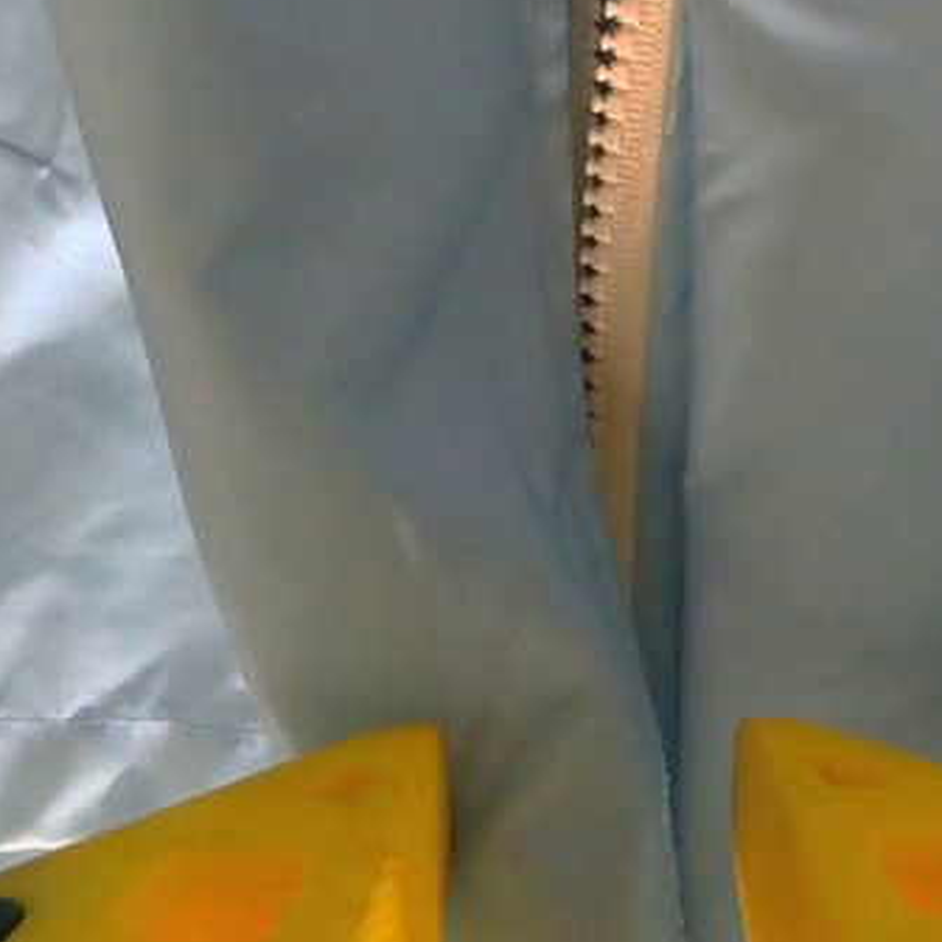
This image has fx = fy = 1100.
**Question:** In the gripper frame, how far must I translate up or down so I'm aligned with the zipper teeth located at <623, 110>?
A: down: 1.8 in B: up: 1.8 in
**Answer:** B: up: 1.8 in

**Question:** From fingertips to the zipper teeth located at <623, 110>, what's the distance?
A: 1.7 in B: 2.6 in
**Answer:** B: 2.6 in

